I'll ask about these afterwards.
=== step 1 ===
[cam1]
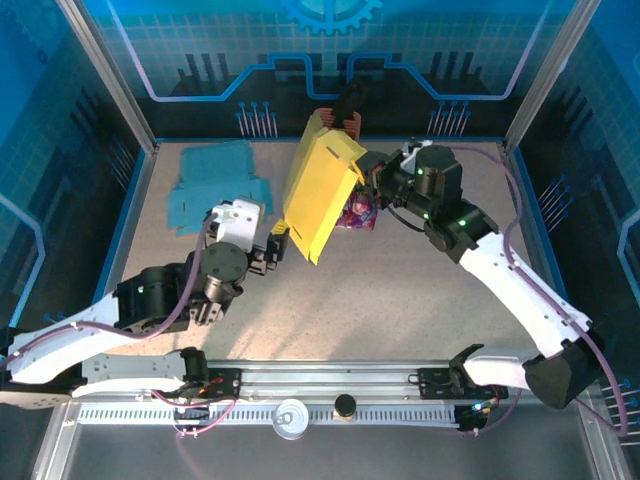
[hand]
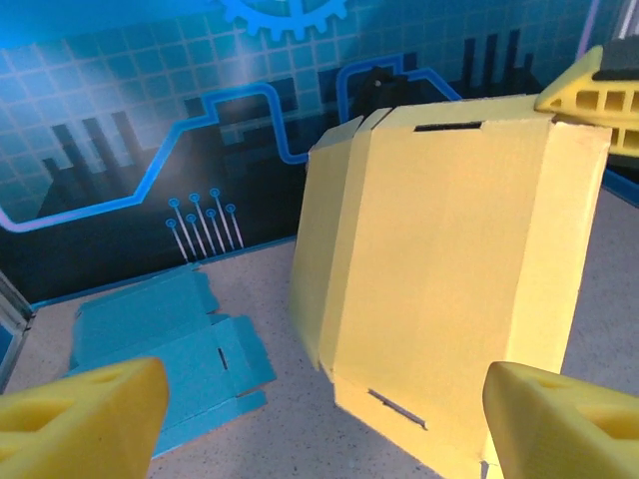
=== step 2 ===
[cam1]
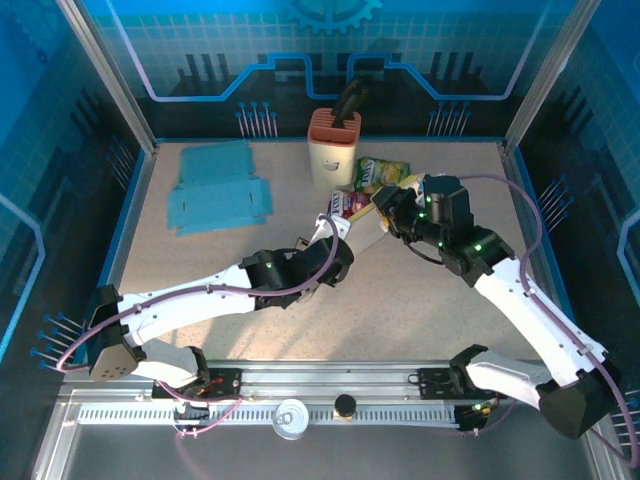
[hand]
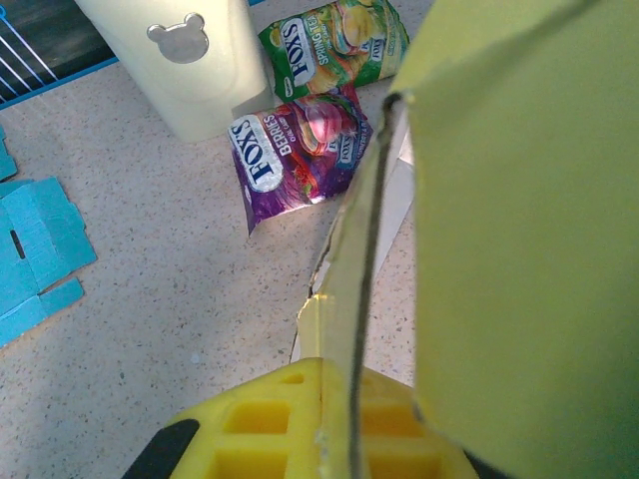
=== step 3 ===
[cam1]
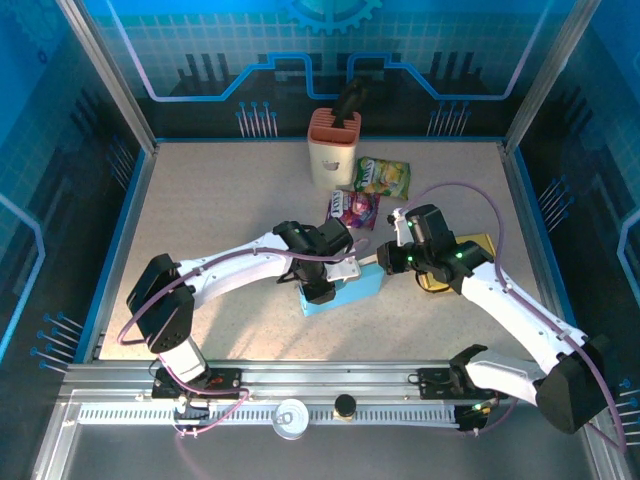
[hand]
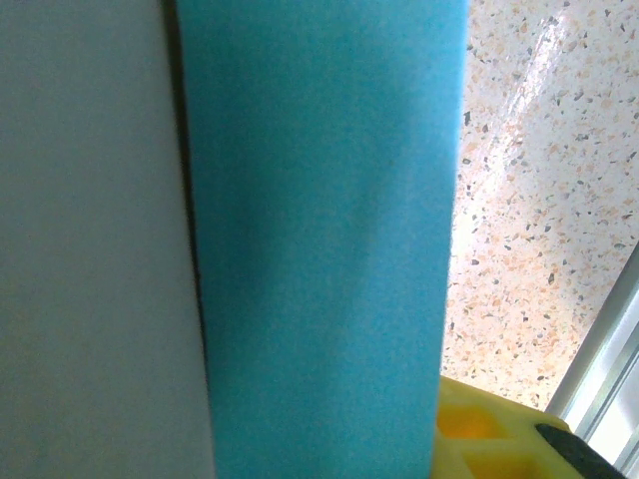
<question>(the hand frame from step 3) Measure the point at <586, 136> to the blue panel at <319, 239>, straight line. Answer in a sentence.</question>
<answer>From the point at <586, 136> to the blue panel at <319, 239> it is 6.7 in.</answer>
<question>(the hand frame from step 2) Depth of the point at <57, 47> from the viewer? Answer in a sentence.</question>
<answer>The depth of the point at <57, 47> is 19.7 in.</answer>
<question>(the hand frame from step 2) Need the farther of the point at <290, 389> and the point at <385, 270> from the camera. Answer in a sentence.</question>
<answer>Given the point at <290, 389> and the point at <385, 270>, the farther one from the lens is the point at <385, 270>.</answer>
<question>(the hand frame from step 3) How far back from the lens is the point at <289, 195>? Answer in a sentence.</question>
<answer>Measured from the camera, the point at <289, 195> is 1.8 in away.</answer>
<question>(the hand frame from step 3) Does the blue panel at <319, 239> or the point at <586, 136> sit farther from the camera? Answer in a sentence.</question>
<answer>For the blue panel at <319, 239> versus the point at <586, 136>, the deeper object is the point at <586, 136>.</answer>
